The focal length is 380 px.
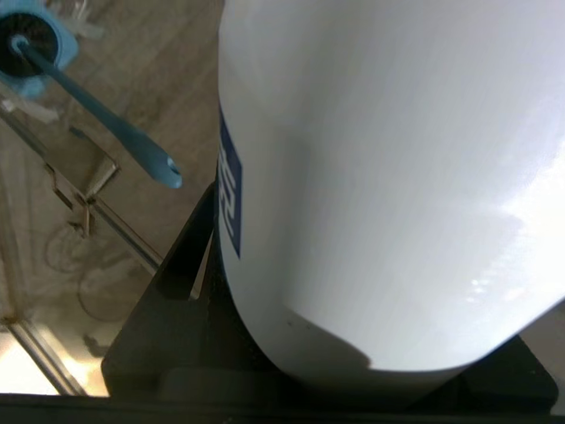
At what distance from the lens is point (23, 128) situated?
0.437 metres

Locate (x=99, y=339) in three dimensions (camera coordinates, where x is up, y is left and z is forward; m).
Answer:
(-0.274, 0.393, 0.802)

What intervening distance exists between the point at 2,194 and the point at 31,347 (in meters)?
0.332

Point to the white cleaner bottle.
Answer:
[425,177]

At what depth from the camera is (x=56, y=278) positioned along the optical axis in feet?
2.362

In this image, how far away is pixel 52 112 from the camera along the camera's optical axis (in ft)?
1.429

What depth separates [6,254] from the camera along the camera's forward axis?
2.030 feet

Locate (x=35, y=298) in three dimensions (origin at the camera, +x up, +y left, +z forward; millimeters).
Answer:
(-166, 473, 710)

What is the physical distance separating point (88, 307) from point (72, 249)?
0.535 ft

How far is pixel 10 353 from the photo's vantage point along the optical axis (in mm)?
733

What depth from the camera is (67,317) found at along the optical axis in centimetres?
76.7

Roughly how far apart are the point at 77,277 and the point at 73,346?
14.9 centimetres

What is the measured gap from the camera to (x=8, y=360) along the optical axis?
733mm

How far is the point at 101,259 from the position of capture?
2.550 feet
